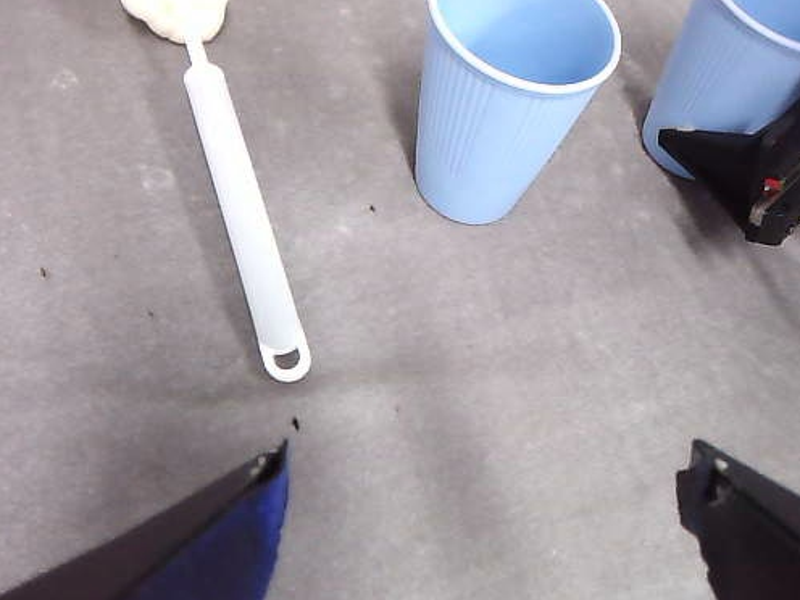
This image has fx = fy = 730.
[request] Rotate the picture 90 degrees clockwise. Does the ribbed blue cup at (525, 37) end up below or above the handle?
[reply] Below
[request] Seen from the wrist camera, should the robot steer its gripper left or right to approach the handle?
[reply] Left
[request] Which way should I slide the picture under the crop box to centre the ribbed blue cup, left or right?
[reply] Left
[request] Would a line sliding down from the top of the photo reach the handle before the ribbed blue cup?
[reply] No
